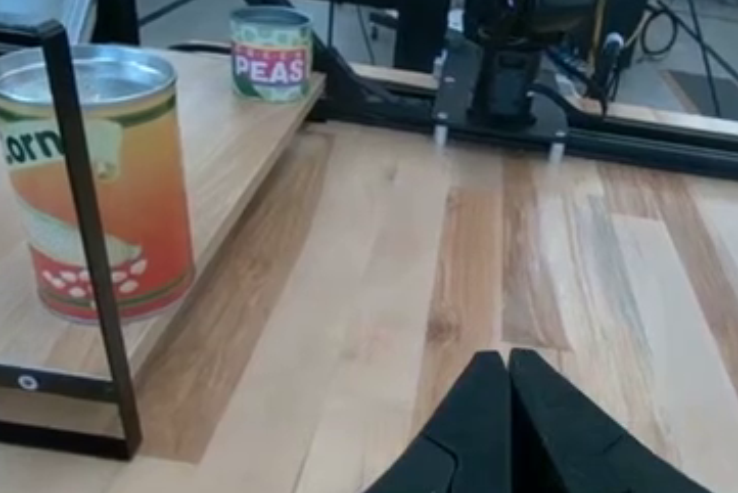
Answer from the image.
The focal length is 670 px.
Question: I'm curious how wide the silver-topped can at (270, 27) is.
Answer: 6.0 cm

